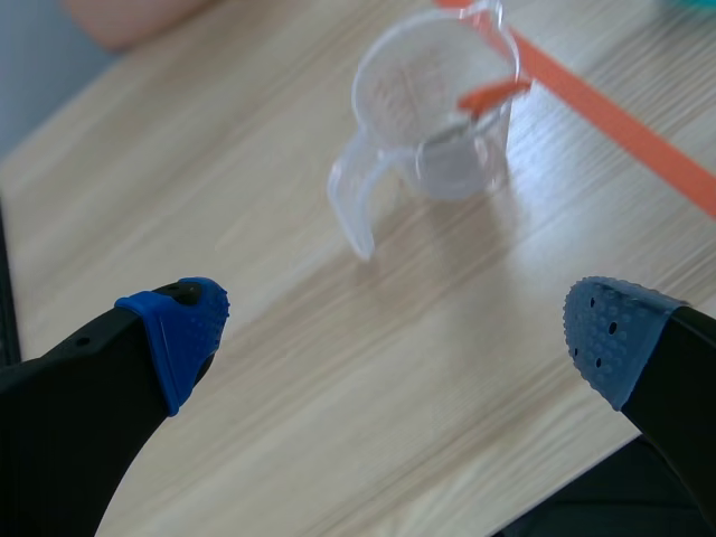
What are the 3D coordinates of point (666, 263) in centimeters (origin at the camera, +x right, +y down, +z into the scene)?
(17.8, -0.8, 25.4)

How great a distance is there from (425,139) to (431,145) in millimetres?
113

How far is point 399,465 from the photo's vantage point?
0.269 metres

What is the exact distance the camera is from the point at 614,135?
0.939 ft

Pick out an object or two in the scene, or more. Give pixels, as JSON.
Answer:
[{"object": "clear cup", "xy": [435, 113]}]

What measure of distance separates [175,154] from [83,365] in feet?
1.328

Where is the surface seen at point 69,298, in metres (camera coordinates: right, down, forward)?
(-0.277, 0.020, 0.414)

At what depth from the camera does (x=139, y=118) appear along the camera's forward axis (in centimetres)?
46.2

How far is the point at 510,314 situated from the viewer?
0.275m

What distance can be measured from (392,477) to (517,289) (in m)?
0.140

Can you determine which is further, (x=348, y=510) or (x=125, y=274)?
(x=125, y=274)

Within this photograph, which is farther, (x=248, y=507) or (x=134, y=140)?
(x=134, y=140)

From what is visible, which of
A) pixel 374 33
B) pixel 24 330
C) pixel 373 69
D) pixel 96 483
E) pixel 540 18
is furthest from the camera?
pixel 24 330

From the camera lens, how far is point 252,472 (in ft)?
0.983

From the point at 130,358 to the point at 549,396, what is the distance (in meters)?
0.237

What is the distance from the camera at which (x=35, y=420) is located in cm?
6.0

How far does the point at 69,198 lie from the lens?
0.461 m

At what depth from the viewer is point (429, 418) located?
0.272m
